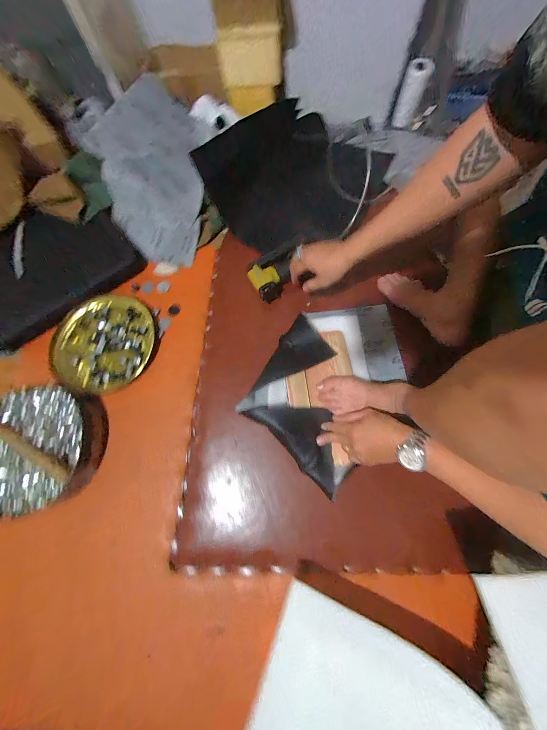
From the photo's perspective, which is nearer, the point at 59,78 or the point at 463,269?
the point at 463,269

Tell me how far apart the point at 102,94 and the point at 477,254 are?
50.58 inches

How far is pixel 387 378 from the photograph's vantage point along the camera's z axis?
1.819 ft

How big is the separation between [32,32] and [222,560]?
141.8 centimetres

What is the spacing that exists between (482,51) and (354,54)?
40.1 centimetres

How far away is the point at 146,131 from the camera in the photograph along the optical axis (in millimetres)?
613

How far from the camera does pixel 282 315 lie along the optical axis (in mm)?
639

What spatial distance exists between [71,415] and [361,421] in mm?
593

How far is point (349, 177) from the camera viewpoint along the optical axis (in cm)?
70.6

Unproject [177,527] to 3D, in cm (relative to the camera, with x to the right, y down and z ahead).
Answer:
(-19.7, 33.4, 49.2)

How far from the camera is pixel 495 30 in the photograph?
2.118 feet

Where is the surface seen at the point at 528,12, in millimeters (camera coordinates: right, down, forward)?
(667, -921, 625)

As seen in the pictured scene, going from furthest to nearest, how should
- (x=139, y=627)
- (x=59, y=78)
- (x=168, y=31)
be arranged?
(x=59, y=78), (x=168, y=31), (x=139, y=627)

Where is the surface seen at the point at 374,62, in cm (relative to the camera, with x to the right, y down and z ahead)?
(26.6, -79.4, 62.6)

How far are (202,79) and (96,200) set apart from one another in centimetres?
45.1

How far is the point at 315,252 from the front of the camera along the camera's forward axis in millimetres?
484

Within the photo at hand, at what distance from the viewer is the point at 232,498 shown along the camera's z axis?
491 millimetres

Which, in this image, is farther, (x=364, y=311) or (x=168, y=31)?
(x=168, y=31)

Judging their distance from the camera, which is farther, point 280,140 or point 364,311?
point 280,140

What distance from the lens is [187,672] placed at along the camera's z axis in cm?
40.4

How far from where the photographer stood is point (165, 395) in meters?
0.560

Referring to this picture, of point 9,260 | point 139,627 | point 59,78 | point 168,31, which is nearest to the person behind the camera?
point 139,627

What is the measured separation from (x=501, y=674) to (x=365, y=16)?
1.259 metres
